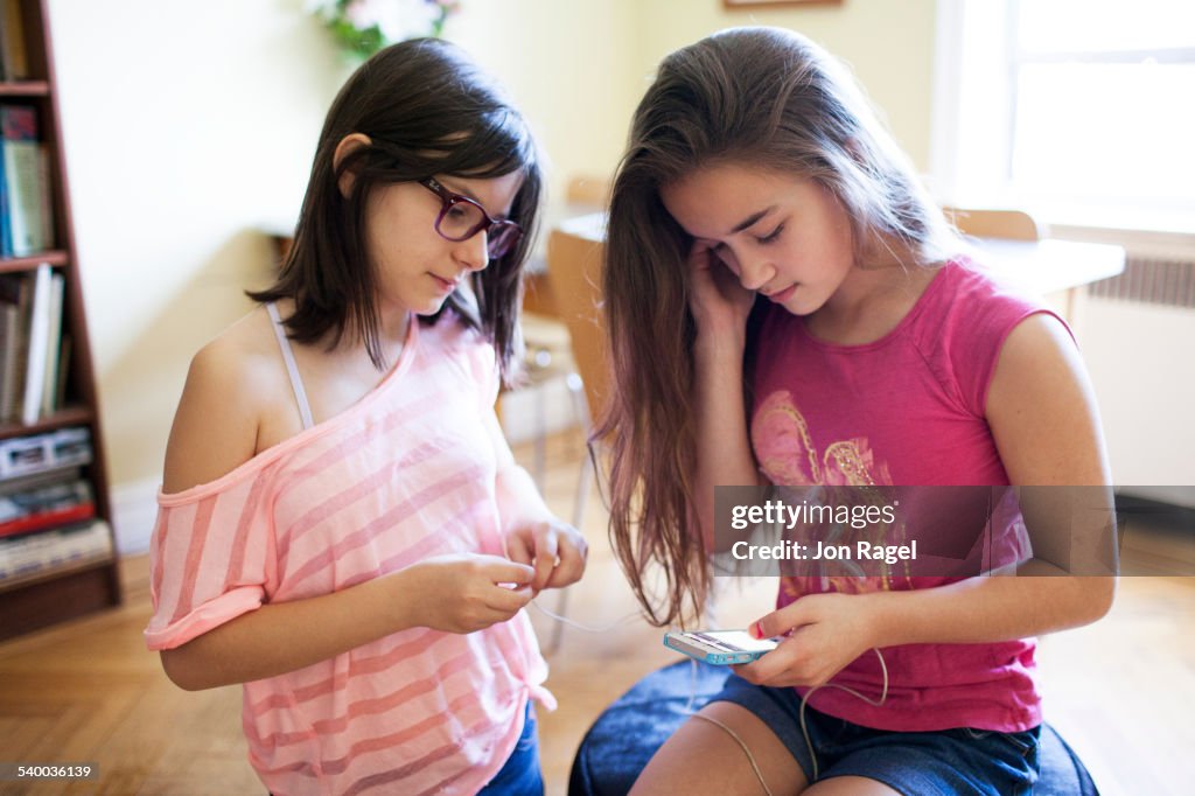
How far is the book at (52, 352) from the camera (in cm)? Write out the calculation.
Opposite edges: (60, 272), (49, 416)
True size ≈ 30.6 cm
Size in the image = sqrt((60 - 49)^2 + (416 - 272)^2) = 144 px
Focal length ≈ 1040 px
Depth = focal length * true size / size in the image = 1040 * 30.6 / 144 = 221.0 cm
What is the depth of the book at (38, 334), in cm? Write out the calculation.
Opposite edges: (44, 263), (31, 424)
True size ≈ 33.6 cm
Size in the image = sqrt((44 - 31)^2 + (424 - 263)^2) = 162 px
Depth = focal length * true size / size in the image = 1040 * 33.6 / 162 = 215.7 cm
